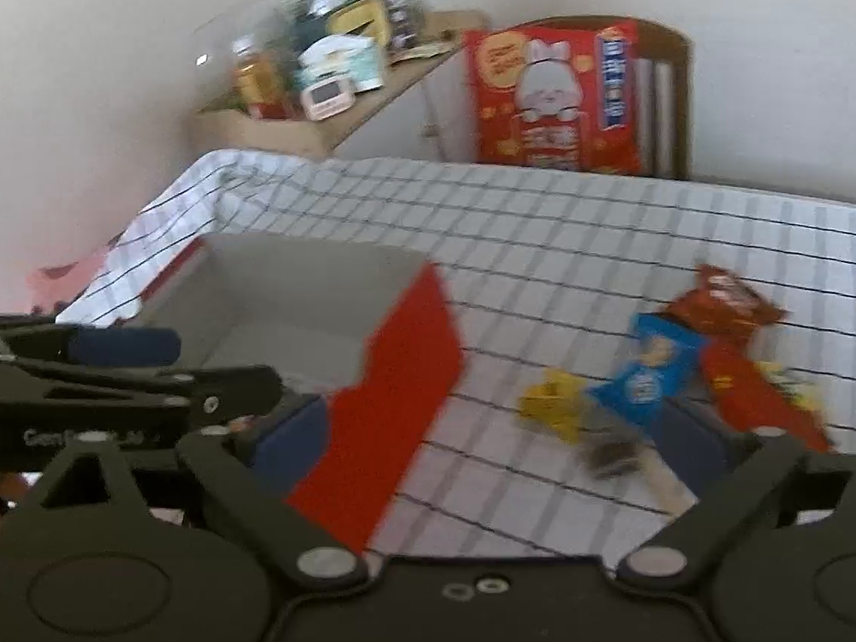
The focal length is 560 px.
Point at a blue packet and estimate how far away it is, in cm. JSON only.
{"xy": [666, 361], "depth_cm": 36.0}
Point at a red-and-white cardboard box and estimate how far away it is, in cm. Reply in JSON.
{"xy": [354, 324], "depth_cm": 47.9}
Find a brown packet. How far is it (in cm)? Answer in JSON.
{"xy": [721, 306], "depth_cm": 38.2}
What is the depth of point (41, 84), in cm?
62.4
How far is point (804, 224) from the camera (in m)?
0.499
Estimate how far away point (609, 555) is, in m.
0.305
